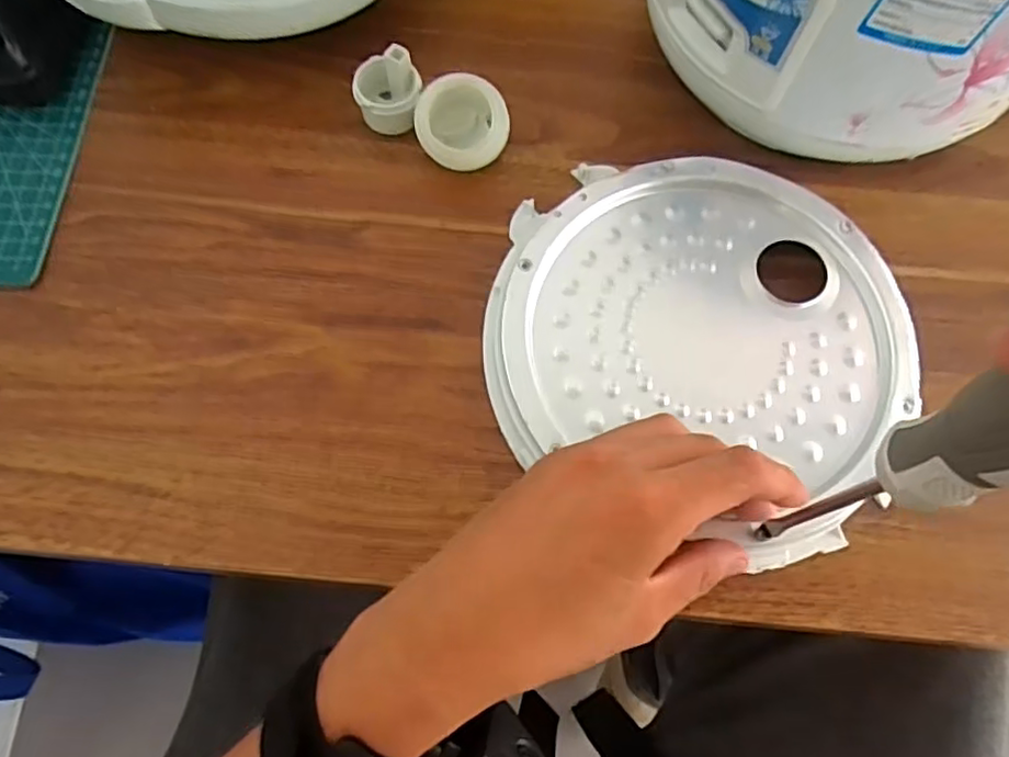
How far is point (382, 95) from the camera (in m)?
0.34
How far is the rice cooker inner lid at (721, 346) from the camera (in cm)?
31.5
